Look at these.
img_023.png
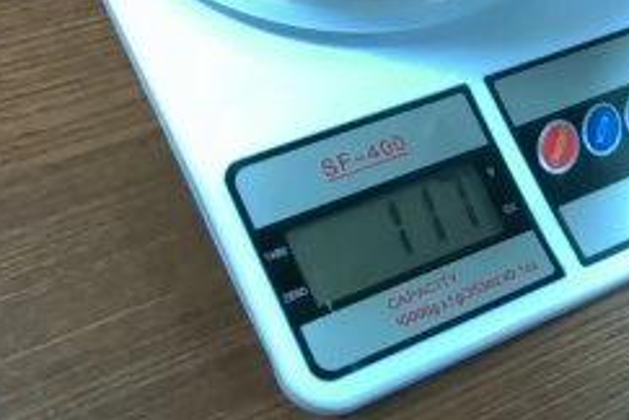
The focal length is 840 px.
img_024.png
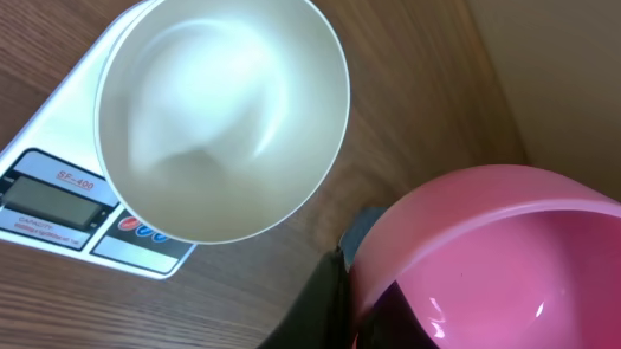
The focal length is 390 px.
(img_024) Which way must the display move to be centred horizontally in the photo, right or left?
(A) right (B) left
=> A
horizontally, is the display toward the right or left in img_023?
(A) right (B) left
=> A
